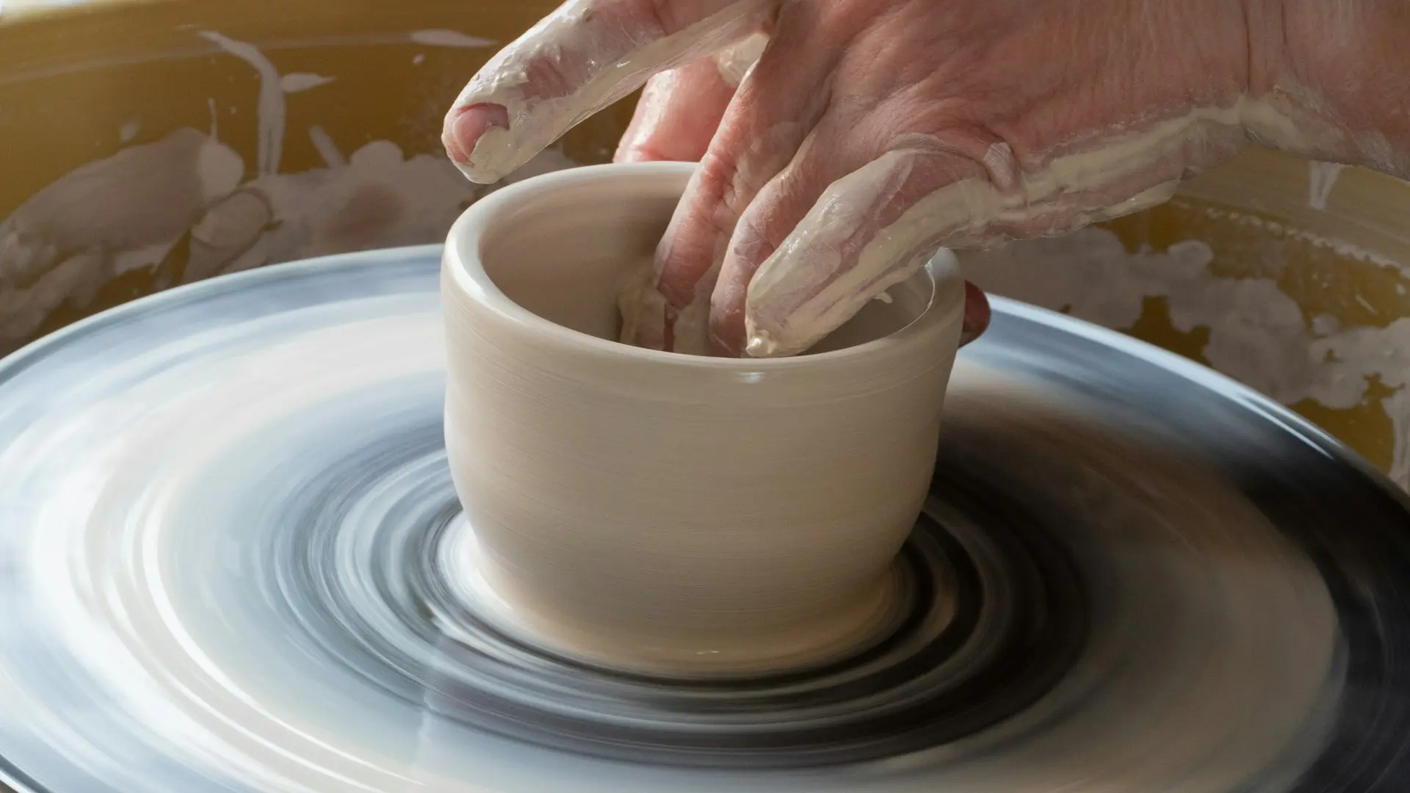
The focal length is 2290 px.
Question: In the real world, how wide is the cylindrical clay vessel?
Answer: 4.3 in wide.

